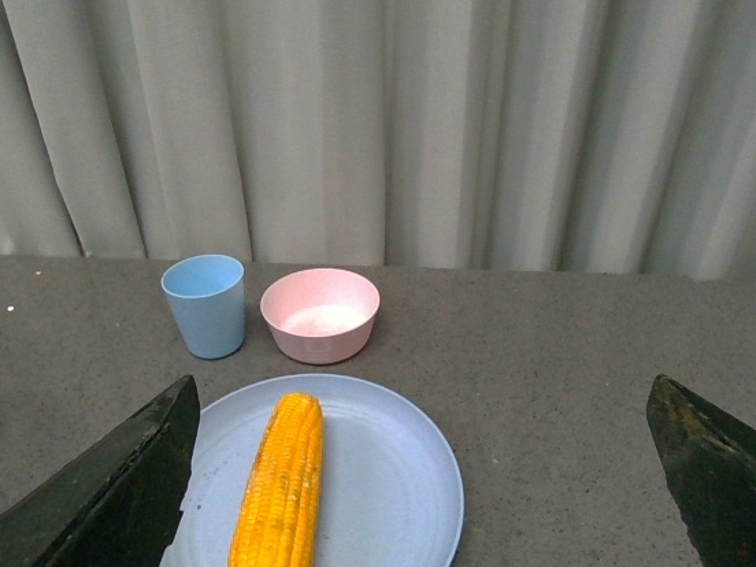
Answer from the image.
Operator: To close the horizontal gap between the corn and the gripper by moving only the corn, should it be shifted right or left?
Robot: right
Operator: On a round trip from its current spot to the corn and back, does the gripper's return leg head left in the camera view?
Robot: no
